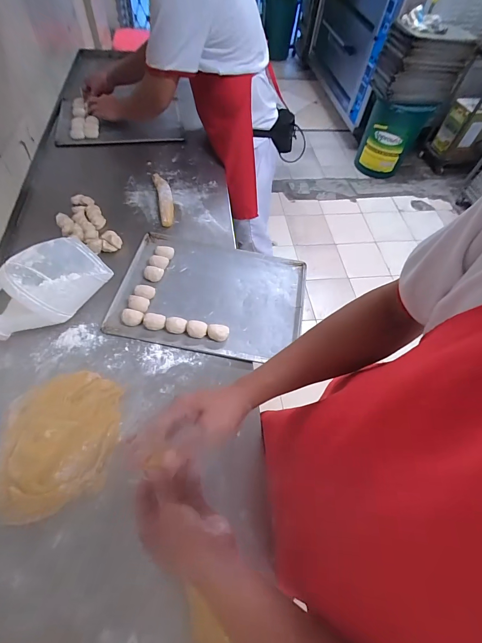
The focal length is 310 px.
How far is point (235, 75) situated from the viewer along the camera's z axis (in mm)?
957

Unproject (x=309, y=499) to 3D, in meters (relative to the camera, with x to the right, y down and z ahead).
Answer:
(0.072, 0.188, 0.326)

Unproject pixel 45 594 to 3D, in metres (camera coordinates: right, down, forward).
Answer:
(-0.297, 0.415, 0.470)

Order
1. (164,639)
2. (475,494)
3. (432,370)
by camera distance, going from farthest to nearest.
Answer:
(164,639)
(432,370)
(475,494)

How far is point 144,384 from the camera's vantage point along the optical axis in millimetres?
649

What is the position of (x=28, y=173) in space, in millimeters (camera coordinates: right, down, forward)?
(-687, -479, 1002)

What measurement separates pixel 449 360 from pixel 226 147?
106.4 centimetres

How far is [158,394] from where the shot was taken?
2.127ft

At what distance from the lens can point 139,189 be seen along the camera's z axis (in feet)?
3.267

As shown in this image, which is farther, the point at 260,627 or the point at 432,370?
the point at 260,627

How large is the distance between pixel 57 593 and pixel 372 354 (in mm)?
594

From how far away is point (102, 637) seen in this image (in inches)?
17.73

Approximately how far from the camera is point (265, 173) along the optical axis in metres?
1.168

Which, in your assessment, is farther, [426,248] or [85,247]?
[85,247]

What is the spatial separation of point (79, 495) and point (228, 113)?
1.109m

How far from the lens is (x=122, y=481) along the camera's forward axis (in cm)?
54.7

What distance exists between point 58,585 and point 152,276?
0.614m

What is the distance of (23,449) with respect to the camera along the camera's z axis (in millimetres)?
526

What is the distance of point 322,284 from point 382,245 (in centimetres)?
65.5

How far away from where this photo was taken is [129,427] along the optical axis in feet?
1.996

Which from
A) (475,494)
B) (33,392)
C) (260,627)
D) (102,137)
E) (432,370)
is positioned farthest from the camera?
(102,137)

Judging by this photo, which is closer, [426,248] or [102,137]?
[426,248]

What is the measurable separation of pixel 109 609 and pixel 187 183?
106.5 cm
